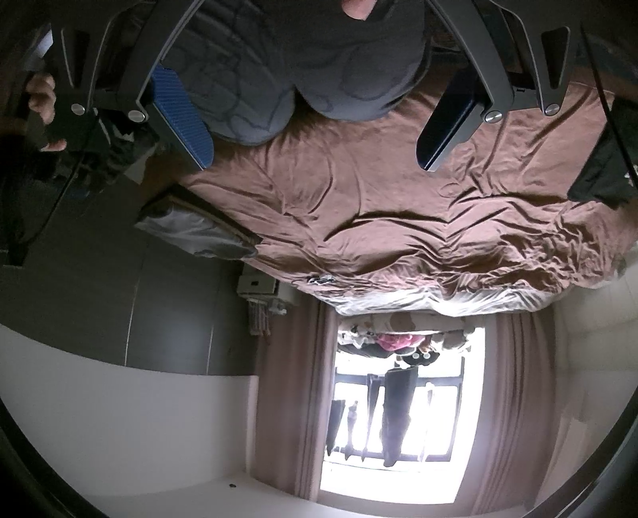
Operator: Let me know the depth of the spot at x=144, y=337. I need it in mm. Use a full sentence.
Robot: The spot at x=144, y=337 appears at a camera distance of 1257 millimeters.
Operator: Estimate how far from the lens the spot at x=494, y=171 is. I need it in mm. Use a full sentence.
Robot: The camera is separated from the spot at x=494, y=171 by 393 millimeters.
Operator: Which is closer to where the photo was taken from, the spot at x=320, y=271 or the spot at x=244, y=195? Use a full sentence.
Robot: Out of the spot at x=320, y=271 and the spot at x=244, y=195, closest to the camera is the spot at x=244, y=195.
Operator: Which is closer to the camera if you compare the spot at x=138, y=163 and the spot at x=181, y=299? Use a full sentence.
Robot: In this photo, of the spot at x=138, y=163 and the spot at x=181, y=299, the one closer to the camera is the spot at x=138, y=163.
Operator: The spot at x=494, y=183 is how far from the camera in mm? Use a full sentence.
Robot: The z-distance from the camera to the spot at x=494, y=183 is 426 millimeters.
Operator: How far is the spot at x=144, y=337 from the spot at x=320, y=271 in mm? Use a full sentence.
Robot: The vector from the spot at x=144, y=337 to the spot at x=320, y=271 has a length of 1307 millimeters.
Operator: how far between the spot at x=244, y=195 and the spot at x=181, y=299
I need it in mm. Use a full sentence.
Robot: Taking depth into account, the spot at x=244, y=195 and the spot at x=181, y=299 are 1392 millimeters apart.
